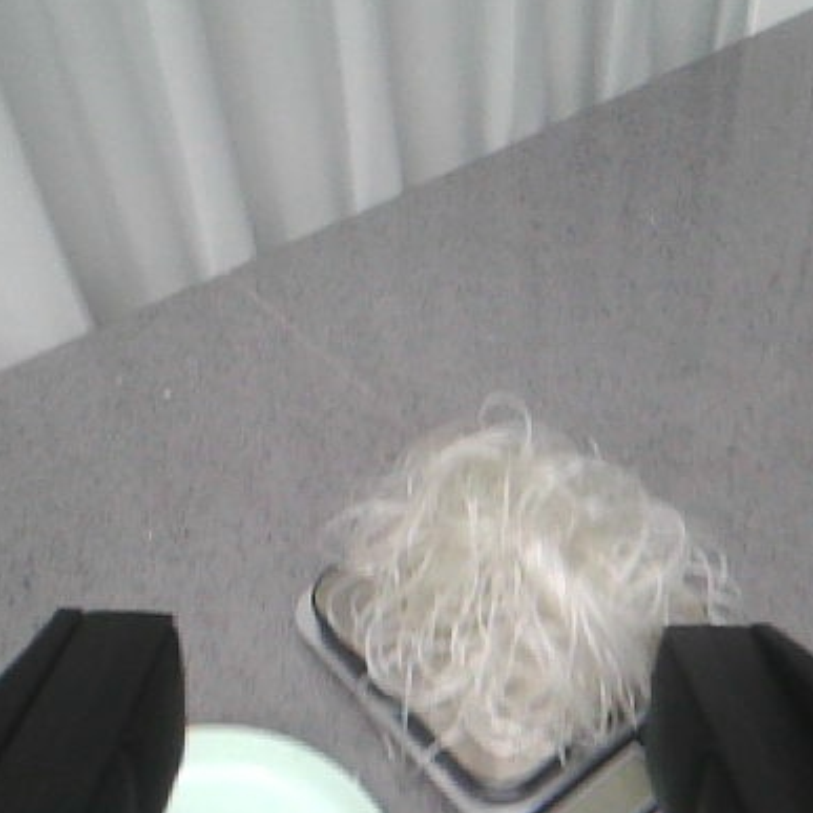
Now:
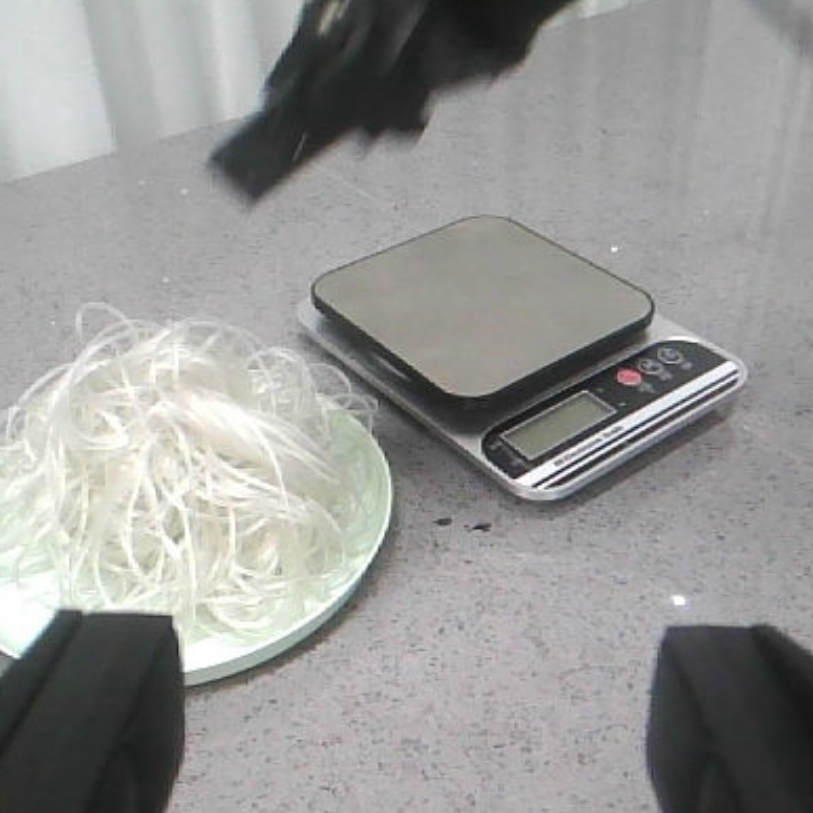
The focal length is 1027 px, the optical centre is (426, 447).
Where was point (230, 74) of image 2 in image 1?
[213, 229]
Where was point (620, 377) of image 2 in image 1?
hidden
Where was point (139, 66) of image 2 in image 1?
[112, 232]
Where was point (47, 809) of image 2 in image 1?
on the gripper
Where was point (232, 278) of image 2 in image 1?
[222, 532]
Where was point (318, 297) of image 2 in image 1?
[317, 604]
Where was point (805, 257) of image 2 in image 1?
out of view
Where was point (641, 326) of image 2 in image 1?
hidden
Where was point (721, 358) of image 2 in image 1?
hidden
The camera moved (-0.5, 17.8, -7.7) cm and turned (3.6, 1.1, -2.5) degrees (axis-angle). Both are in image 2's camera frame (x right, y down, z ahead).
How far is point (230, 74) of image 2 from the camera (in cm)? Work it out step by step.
In image 1: (213, 229)
Lens distortion: small
With the camera's turn undone = (213, 229) rotated by (-3.6, -1.1, 2.5) degrees = (203, 285)
Disparity in y = 285 - 74 = 211 px
Pixels from centre = 285 - 447 = -162 px
Depth = (focal length * move down - pixels from centre * move ahead) / disparity = (1027 * 17.8 - (-162) * (-7.7)) / 211 = (18280.6 - 1247.4) / 211 = 17033.2 / 211 = 80.7 cm
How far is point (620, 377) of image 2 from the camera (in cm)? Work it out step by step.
In image 1: hidden, so can't triangulate
Estimated depth: about 49.5 cm
